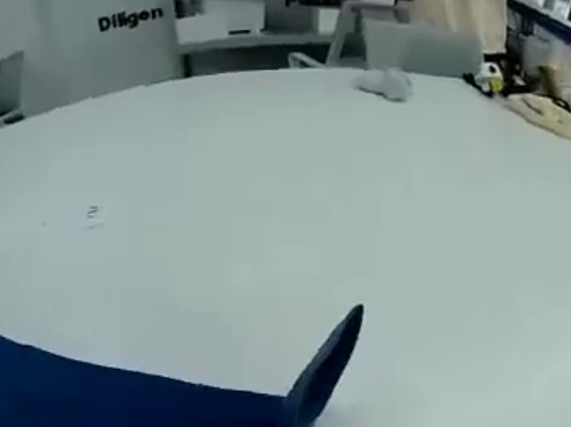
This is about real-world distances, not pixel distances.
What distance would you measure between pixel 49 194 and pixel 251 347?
14.97 inches

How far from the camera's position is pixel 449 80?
0.92 metres

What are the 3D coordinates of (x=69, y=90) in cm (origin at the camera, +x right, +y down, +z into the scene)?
(-151.4, -95.4, 208.6)

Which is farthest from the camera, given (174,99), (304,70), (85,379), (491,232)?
(304,70)

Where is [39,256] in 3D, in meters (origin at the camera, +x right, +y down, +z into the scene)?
(-0.266, 0.035, 0.312)

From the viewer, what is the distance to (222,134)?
531 millimetres

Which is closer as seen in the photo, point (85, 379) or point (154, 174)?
point (85, 379)

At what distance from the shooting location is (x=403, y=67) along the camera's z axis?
95.8 centimetres

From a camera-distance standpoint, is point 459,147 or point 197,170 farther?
point 459,147

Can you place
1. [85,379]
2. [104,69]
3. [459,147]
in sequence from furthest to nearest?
[104,69]
[459,147]
[85,379]

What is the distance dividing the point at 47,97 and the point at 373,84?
7.835 ft

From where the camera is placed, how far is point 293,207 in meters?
0.37

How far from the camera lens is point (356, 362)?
222 millimetres

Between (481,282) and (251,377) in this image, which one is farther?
(481,282)

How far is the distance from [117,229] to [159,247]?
0.06 metres

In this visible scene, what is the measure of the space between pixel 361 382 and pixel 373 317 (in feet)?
0.19

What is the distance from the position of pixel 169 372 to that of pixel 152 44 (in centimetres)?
245.3

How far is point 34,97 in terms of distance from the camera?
6.551ft

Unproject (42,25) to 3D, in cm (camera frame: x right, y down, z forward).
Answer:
(-158.6, -137.4, 172.3)

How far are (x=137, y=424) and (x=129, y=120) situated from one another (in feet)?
1.90

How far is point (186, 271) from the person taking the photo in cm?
29.3

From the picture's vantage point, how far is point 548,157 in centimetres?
53.9

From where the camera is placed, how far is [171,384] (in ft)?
0.67
